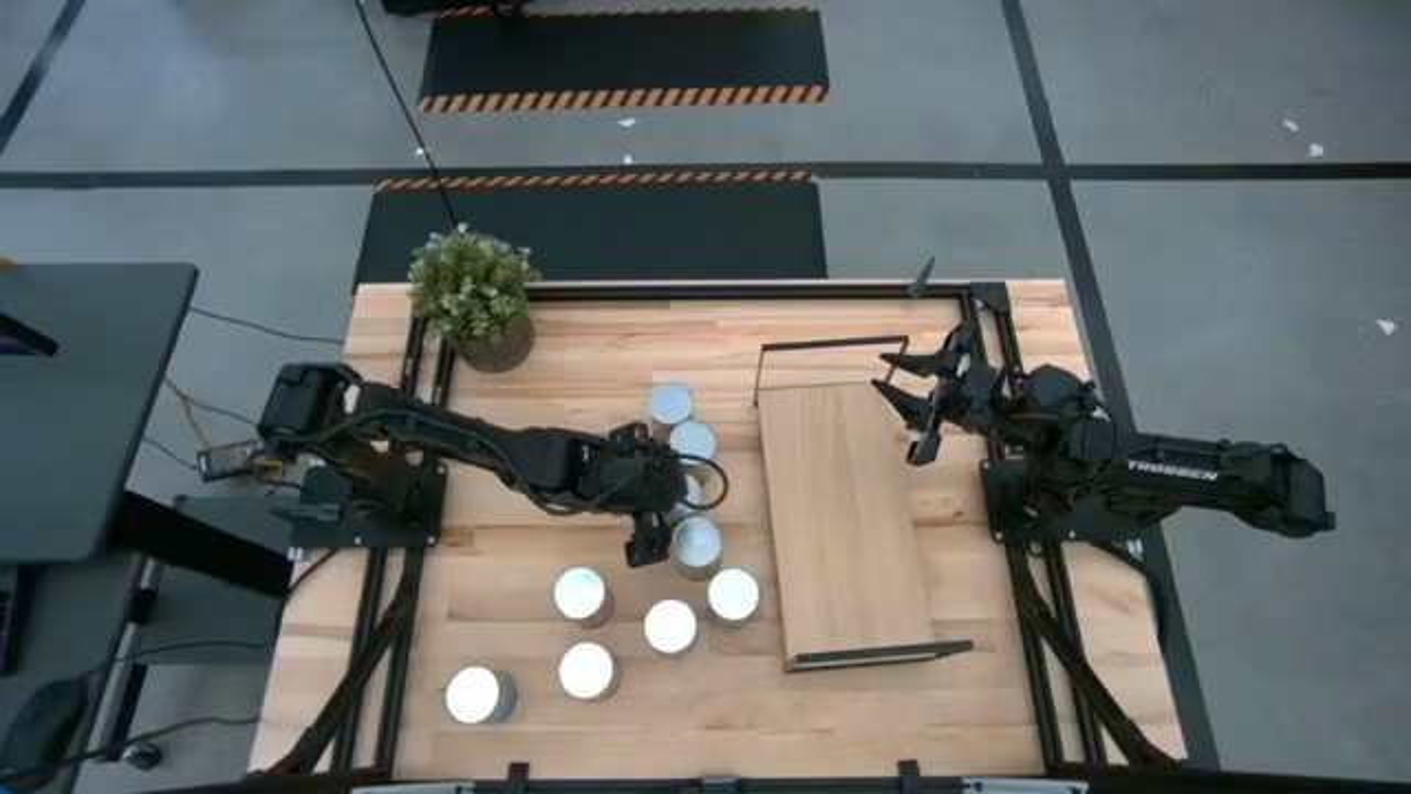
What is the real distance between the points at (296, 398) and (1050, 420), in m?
0.784
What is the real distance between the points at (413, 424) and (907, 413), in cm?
56.6
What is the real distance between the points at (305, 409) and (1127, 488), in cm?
93.8
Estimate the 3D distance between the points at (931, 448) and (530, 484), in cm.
45.4
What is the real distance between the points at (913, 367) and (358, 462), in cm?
67.4
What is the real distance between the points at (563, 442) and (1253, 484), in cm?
75.5
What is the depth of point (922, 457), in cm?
81.9
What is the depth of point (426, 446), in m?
0.698
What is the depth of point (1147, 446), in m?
0.814
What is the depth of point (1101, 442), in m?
0.828
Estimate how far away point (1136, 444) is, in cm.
81.9
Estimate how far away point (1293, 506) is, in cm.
78.3
